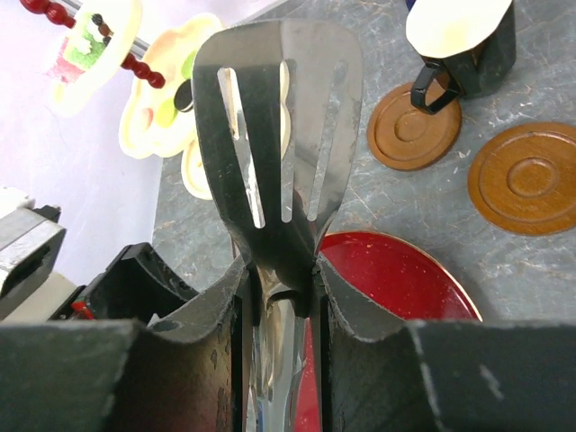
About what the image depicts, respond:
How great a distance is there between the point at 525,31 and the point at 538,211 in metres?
0.20

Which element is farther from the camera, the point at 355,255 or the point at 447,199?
the point at 355,255

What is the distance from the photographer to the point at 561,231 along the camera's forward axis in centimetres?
31.0

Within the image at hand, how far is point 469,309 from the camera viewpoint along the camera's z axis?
1.101 feet

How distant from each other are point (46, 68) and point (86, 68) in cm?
6.9

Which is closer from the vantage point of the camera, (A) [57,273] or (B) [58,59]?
(A) [57,273]

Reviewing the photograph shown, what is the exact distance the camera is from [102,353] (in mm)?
33

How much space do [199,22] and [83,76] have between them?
19.0 cm

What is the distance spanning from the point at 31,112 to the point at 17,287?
0.60 meters

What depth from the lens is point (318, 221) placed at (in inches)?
4.58

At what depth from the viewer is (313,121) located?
0.10 m

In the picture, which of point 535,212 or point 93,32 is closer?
point 535,212

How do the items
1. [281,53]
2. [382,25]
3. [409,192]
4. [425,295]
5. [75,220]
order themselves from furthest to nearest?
[75,220] > [382,25] > [409,192] > [425,295] > [281,53]

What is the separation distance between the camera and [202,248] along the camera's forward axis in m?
0.62

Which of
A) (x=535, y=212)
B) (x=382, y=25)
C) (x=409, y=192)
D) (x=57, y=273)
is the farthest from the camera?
(x=382, y=25)

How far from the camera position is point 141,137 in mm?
543

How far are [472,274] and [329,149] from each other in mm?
312

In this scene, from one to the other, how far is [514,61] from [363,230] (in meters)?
0.23

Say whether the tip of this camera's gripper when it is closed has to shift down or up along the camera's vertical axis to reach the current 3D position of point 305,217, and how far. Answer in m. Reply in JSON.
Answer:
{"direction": "up", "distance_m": 0.018}

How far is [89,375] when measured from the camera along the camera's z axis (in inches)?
1.23

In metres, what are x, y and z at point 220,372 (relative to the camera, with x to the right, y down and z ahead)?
(-0.013, 0.030, 0.068)

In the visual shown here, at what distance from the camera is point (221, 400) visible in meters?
0.07

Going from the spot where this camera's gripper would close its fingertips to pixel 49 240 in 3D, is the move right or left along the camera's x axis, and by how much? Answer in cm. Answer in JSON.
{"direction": "left", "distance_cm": 11.2}

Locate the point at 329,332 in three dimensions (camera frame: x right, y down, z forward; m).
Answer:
(0.011, 0.028, 0.086)

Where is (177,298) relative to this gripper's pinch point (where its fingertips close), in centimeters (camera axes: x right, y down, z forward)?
(-7.2, 3.8, 9.1)

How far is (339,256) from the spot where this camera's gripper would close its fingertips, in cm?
30.5

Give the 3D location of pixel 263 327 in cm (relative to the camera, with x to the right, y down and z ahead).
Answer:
(-0.9, 4.0, 12.9)
